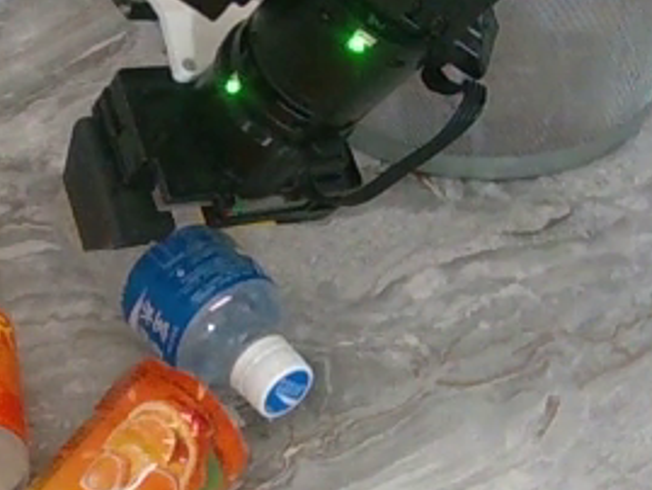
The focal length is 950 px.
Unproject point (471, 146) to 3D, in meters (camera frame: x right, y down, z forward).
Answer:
(0.076, -0.053, 0.533)

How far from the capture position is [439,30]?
0.305 meters

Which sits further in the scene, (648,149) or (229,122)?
(648,149)

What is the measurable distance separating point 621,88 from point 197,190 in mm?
263

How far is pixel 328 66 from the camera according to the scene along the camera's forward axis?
1.060 ft

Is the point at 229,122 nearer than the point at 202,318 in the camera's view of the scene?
Yes

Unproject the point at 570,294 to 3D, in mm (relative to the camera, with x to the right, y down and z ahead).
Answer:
(118, 25, 493)

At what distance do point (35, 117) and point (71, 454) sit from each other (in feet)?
1.006

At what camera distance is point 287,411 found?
0.417 m

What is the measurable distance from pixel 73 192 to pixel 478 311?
0.679 ft

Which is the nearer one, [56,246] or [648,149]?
[56,246]

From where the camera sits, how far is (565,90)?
51.3cm

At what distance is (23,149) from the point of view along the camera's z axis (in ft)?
1.901

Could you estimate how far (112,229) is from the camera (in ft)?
1.270

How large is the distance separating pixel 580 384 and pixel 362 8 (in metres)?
0.229

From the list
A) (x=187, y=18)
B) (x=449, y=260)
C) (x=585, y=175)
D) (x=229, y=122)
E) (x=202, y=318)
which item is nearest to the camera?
(x=229, y=122)

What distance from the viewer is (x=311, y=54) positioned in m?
0.322

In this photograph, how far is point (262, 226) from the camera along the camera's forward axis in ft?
1.735

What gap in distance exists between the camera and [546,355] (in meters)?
0.468

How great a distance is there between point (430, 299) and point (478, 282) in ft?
0.089

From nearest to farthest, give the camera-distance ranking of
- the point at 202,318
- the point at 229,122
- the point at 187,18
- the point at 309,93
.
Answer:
the point at 309,93 → the point at 229,122 → the point at 187,18 → the point at 202,318

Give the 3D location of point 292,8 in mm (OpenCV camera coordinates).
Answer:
(-12, -78, 319)

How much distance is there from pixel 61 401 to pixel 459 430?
0.187 meters
